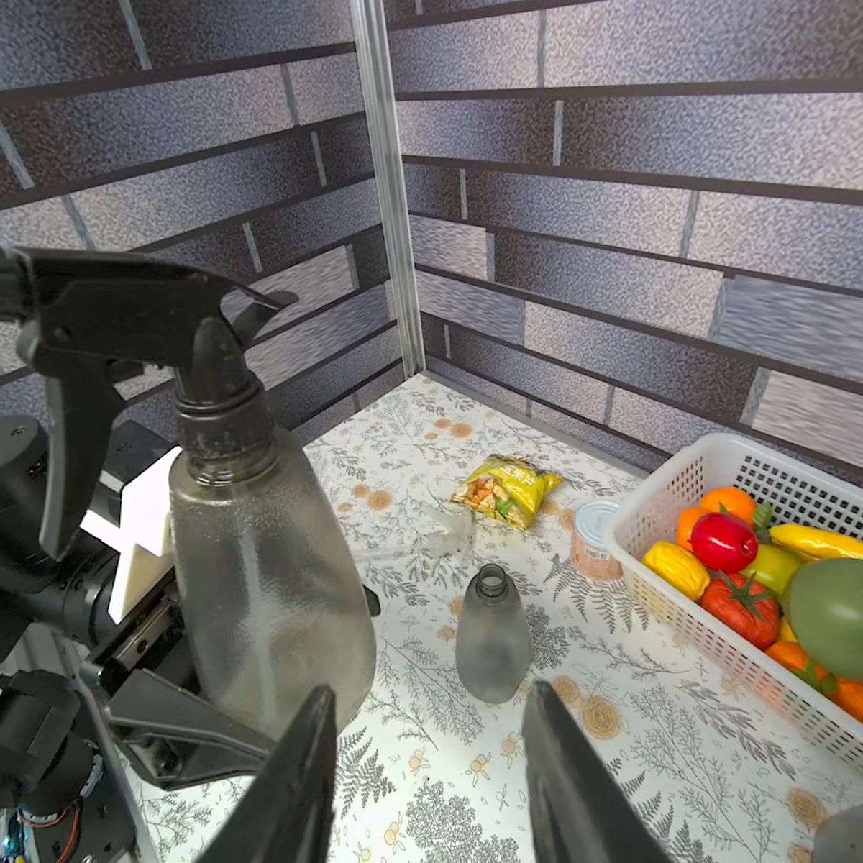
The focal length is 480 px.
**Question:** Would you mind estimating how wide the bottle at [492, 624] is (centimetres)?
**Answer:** 6.9

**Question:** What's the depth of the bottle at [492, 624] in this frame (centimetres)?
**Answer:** 45.2

